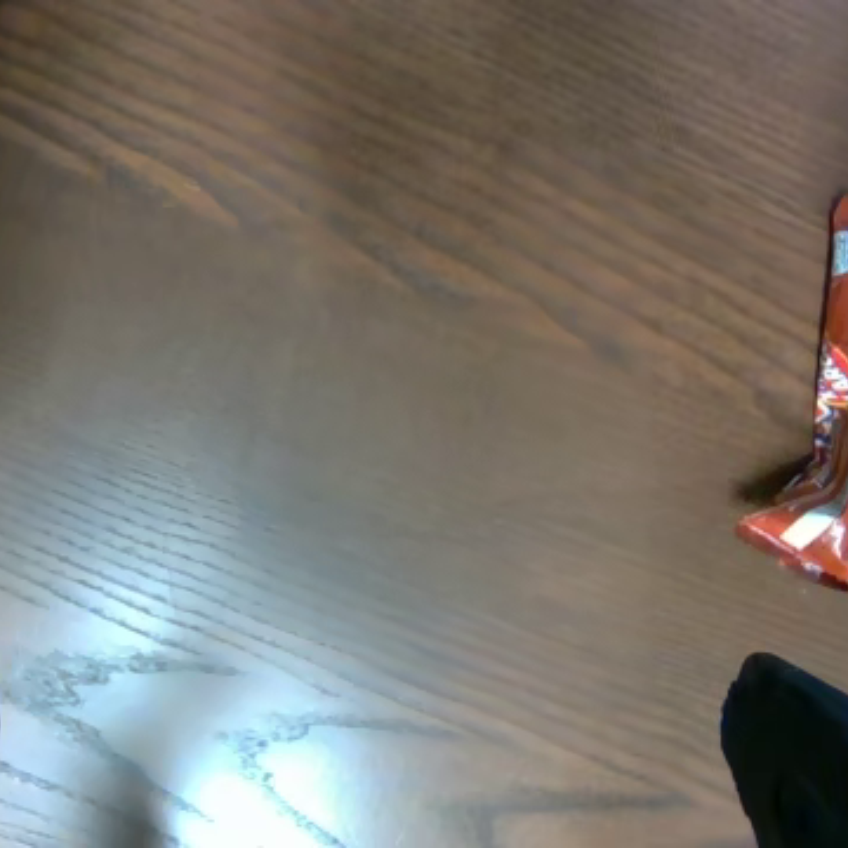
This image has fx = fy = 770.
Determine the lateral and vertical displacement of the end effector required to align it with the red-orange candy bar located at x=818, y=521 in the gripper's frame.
Right 19.4 cm, down 10.4 cm.
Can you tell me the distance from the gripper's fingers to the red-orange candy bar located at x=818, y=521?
About 29.6 cm.
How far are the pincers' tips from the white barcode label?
About 34.8 cm.
